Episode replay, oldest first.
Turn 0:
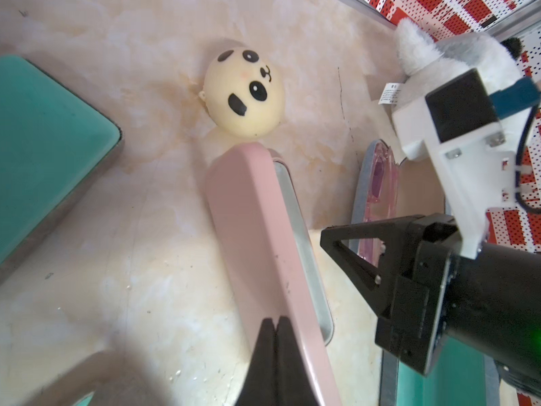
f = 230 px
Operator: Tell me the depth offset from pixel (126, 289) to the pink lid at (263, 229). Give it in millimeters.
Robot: My estimate is -34 mm.
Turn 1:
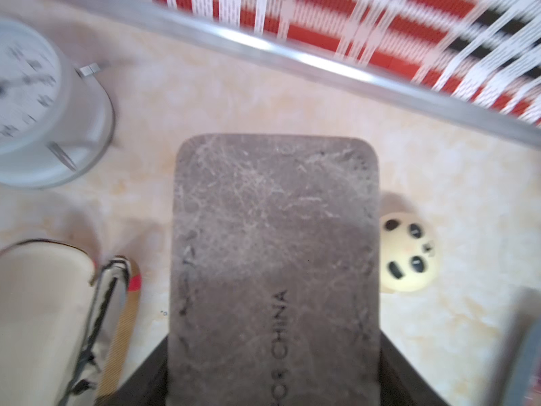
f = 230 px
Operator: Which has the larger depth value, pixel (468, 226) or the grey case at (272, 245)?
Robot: Pixel (468, 226) is farther.
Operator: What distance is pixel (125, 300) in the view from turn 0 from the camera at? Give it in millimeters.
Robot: I'd estimate 149 mm.
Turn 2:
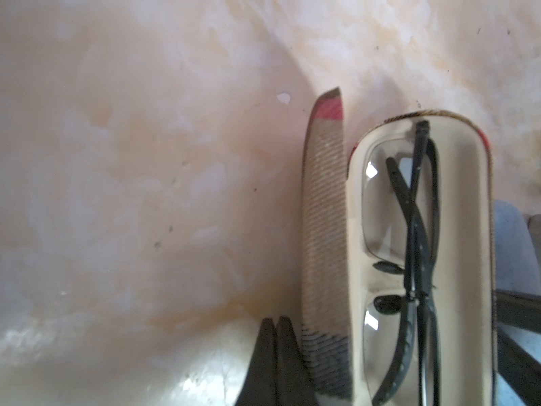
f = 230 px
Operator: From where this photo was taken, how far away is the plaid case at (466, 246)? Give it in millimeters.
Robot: It's roughly 100 mm from the lens.
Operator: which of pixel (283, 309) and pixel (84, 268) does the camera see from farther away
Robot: Pixel (283, 309) is more distant.
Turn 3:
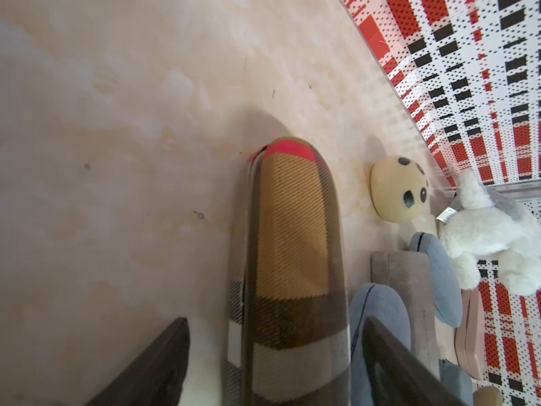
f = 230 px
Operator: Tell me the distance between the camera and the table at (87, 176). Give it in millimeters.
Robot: 83 mm, roughly.
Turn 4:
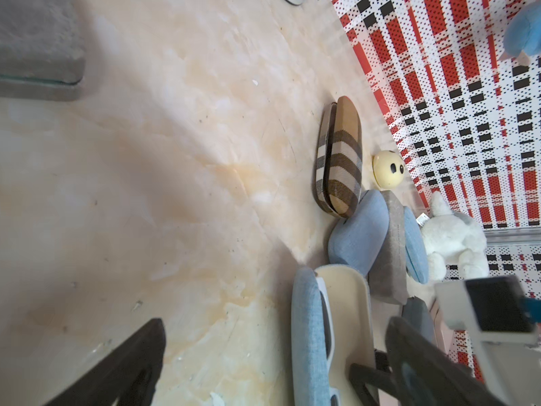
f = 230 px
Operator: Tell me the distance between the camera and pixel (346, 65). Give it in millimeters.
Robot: 410 mm.
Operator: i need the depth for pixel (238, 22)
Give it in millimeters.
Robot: Roughly 221 mm from the viewpoint.
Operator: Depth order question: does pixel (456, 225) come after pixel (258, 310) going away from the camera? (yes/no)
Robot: Yes
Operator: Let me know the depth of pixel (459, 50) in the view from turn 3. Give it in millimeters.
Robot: About 340 mm.
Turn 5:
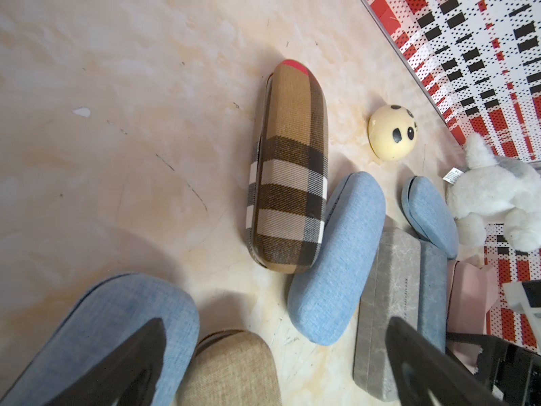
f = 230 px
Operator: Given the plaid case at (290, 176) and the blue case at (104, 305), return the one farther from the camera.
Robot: The plaid case lies farther out.
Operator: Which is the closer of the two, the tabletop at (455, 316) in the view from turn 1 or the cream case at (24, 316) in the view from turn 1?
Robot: Closer: the cream case
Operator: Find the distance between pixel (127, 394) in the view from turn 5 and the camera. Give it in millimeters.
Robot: Close to 80 mm.
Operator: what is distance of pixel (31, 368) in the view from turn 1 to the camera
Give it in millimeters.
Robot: About 174 mm from the camera.
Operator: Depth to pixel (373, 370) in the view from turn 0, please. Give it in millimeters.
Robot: Looks like 249 mm.
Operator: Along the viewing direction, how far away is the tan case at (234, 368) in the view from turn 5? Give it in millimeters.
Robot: 130 mm or so.
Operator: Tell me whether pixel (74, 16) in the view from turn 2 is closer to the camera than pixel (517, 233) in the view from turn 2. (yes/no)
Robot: Yes
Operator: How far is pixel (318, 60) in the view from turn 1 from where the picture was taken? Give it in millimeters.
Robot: About 285 mm.
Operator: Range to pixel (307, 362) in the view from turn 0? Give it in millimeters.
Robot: Its depth is about 113 mm.
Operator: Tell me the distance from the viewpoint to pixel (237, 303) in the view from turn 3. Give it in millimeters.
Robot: Estimated at 103 mm.
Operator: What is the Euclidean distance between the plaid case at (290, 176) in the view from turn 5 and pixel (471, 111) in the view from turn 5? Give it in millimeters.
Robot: approx 600 mm
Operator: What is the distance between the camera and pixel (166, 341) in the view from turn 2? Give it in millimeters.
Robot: I'd say 92 mm.
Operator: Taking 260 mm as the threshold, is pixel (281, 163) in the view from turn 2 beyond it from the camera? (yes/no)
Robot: No
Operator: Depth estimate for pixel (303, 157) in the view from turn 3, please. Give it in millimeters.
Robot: Around 110 mm.
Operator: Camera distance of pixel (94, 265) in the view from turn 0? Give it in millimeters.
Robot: Pixel (94, 265) in the view from turn 0 sits about 143 mm away.
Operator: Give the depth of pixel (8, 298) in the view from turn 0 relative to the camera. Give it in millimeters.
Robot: I'd estimate 124 mm.
